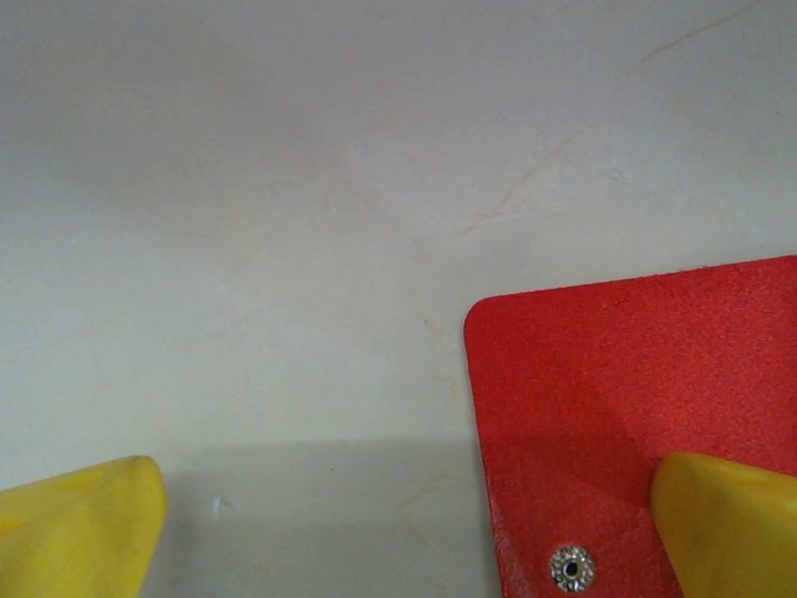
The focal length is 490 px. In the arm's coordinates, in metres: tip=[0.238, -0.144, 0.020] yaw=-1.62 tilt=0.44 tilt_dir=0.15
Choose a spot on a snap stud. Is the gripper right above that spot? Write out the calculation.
Snap stud: at (572, 567)
Where the gripper would land: (410, 466)
Error right in the picture ~ 0.032 m
Error up in the picture ~ -0.018 m
Picture right, in the arm's axes = (cos(yaw), sin(yaw)) = (cos(-1.62), sin(-1.62)) = (-0.049, -0.999)
Picture up, in the arm's axes = (-sin(yaw), cos(yaw)) = (0.999, -0.049)
Move = error right * picture right + error up * picture up = 0.032 * (-0.049, -0.999) + (-0.018) * (0.999, -0.049) = (-0.020, -0.031) m
Target = tip + move = (0.238, -0.144) + (-0.020, -0.031) = (0.218, -0.175) m
Distance to move = sqrt((-0.020)**2 + (-0.031)**2) = 0.037 m
Lined up (within 0.02 m)? 0.037 >= 0.02, so no
